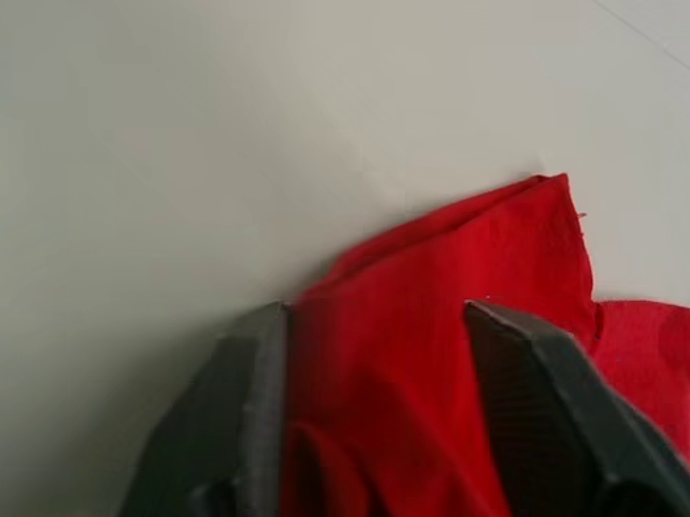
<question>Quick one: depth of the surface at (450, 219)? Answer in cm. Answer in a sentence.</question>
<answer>Along the camera's viewing axis, the surface at (450, 219) is 13 cm out.</answer>
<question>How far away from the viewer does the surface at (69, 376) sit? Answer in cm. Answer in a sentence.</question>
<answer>From the viewpoint of this photo, the surface at (69, 376) is 8 cm away.</answer>
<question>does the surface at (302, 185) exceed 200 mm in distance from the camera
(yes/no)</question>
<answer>no</answer>
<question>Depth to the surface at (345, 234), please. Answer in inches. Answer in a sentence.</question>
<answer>The camera is separated from the surface at (345, 234) by 5 in.</answer>
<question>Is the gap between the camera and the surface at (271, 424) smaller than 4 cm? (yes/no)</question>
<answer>no</answer>
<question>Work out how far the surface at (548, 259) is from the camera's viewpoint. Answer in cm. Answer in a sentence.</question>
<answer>The depth of the surface at (548, 259) is 13 cm.</answer>
